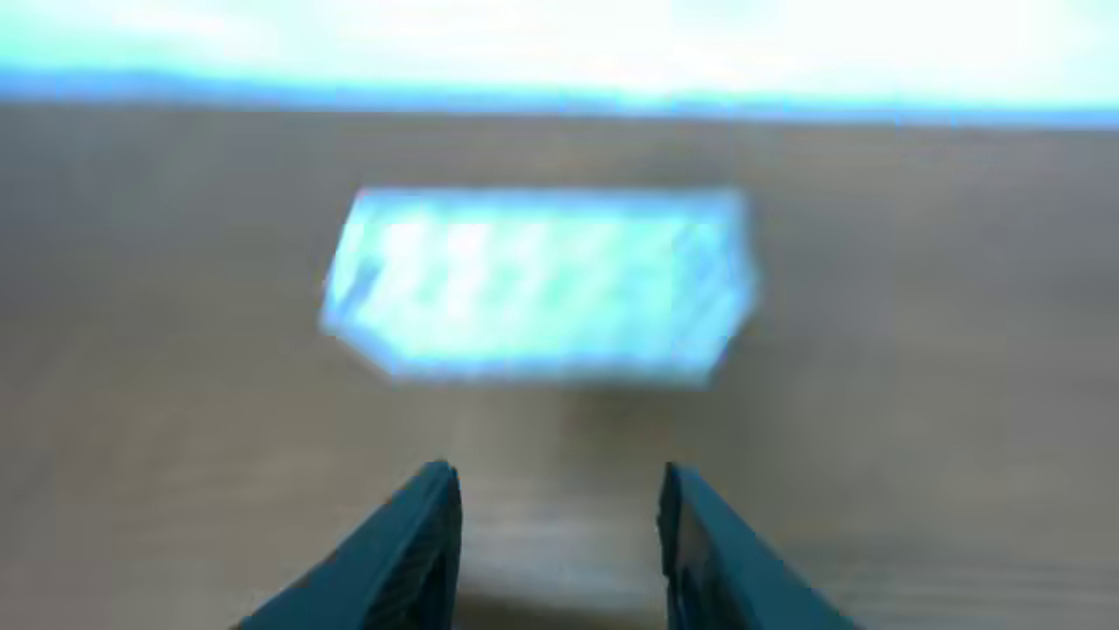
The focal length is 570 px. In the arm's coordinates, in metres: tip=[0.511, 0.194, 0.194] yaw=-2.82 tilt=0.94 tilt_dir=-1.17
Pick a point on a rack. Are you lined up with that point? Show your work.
Rack: pixel (544, 279)
Spot straight below the gripper: (602, 560)
Offset right in the image ~ -0.022 m
Offset up in the image ~ 0.109 m
Image right, in the arm's axes = (cos(yaw), sin(yaw)) = (cos(-2.82), sin(-2.82)) = (-0.949, -0.316)
Image up, in the arm's axes = (-sin(yaw), cos(yaw)) = (0.316, -0.949)
Move = offset right * image right + offset up * image up = -0.022 * (-0.949, -0.316) + 0.109 * (0.316, -0.949) = (0.055, -0.096) m
Goal = tip + move = (0.511, 0.194) + (0.055, -0.096) = (0.566, 0.098) m
Distance to move = sqrt(0.055**2 + (-0.096)**2) = 0.111 m
Lined up (within 0.02 m)? 0.111 >= 0.02, so no
